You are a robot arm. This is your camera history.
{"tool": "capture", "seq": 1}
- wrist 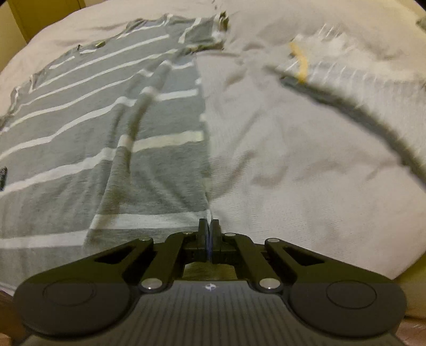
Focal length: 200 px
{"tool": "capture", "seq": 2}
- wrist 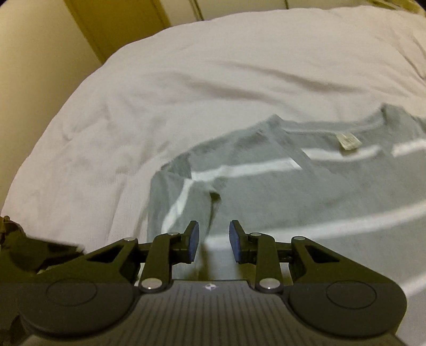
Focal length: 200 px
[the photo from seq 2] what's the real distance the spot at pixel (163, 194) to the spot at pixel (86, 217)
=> That's roughly 0.128 m.
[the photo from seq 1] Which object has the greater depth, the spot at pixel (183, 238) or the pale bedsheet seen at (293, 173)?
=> It would be the pale bedsheet seen at (293, 173).
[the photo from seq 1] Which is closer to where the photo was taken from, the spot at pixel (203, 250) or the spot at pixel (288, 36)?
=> Going with the spot at pixel (203, 250).
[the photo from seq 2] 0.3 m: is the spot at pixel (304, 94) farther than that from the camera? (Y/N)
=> N
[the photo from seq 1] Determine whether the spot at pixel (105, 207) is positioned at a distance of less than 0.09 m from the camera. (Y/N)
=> N
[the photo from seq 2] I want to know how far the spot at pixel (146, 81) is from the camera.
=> It's about 0.360 m away.
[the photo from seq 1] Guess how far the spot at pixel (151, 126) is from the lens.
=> About 0.192 m from the camera.
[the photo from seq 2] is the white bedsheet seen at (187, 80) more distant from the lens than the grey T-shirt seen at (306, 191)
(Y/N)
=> Y
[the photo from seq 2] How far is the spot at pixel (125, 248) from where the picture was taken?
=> The depth is 0.079 m.
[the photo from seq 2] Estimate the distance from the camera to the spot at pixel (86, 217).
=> That's 0.233 m.
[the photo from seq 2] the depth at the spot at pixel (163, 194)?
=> Looks like 0.207 m.
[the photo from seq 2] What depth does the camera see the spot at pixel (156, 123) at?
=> 0.283 m from the camera.
